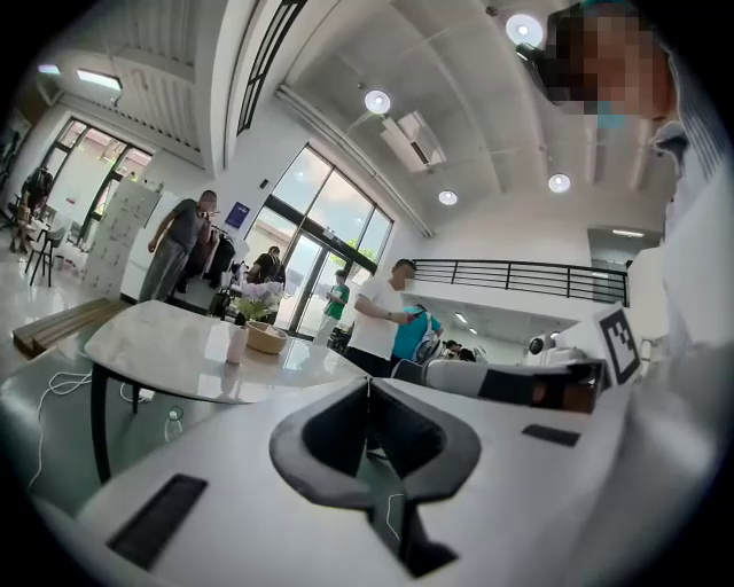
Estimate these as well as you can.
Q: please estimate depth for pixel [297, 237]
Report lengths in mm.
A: 3806 mm
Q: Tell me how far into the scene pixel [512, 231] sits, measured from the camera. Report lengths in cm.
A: 399.3 cm
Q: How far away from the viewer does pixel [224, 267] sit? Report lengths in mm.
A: 2503 mm
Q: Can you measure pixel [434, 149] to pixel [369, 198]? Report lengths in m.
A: 2.342 m
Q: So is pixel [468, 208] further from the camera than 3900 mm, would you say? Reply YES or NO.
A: YES
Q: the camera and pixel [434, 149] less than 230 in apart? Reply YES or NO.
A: YES
